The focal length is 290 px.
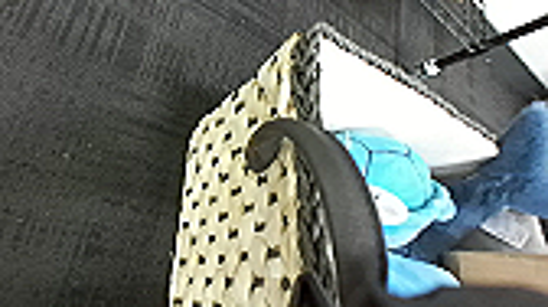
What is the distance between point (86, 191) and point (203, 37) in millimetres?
320

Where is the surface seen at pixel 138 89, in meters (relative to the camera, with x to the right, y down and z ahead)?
(-0.201, -0.109, 0.445)

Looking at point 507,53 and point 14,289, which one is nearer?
point 14,289

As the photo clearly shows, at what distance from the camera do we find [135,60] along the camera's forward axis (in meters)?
0.449

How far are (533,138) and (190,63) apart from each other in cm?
49.4

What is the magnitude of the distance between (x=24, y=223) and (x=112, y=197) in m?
0.097

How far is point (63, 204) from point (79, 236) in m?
0.046

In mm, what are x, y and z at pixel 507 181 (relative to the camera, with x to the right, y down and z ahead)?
(289, 24, 354)

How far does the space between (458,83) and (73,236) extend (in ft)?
4.279

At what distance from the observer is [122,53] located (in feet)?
1.441

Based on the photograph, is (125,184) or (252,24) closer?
(125,184)

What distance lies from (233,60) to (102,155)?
28.5 centimetres

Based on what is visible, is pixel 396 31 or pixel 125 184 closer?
pixel 125 184

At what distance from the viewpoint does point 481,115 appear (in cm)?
120.8

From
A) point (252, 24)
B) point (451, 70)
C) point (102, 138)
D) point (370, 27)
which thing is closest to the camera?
point (102, 138)

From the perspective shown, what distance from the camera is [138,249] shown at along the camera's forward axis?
1.344 ft

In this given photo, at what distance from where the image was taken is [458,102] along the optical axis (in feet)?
3.588

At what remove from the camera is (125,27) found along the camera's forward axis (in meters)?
0.447

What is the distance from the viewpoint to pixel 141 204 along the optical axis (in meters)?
0.421

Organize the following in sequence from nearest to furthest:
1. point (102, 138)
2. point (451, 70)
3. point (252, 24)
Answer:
point (102, 138) < point (252, 24) < point (451, 70)

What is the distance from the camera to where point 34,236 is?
34.8cm

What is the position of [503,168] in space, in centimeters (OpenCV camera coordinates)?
(28.9, 0.8, 36.0)

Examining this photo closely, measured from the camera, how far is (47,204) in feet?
1.181
